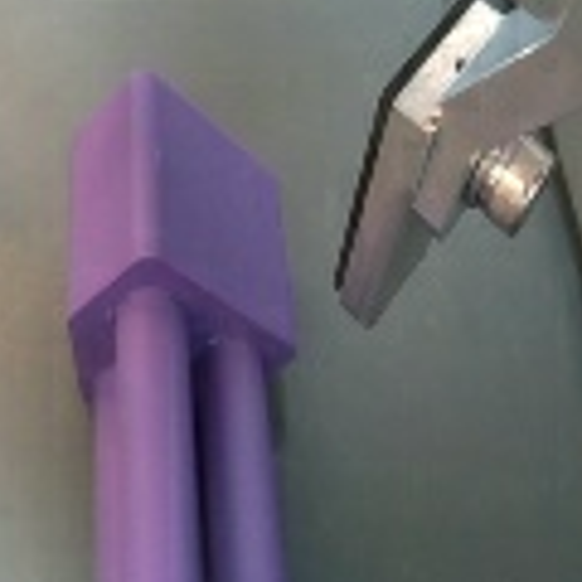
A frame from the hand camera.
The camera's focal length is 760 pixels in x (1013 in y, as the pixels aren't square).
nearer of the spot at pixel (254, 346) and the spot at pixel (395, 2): The spot at pixel (254, 346)
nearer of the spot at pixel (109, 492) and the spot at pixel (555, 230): The spot at pixel (109, 492)
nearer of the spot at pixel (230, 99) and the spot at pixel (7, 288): The spot at pixel (7, 288)
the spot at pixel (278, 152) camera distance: 24.1 centimeters
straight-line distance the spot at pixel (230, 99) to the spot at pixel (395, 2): 7.0 centimeters
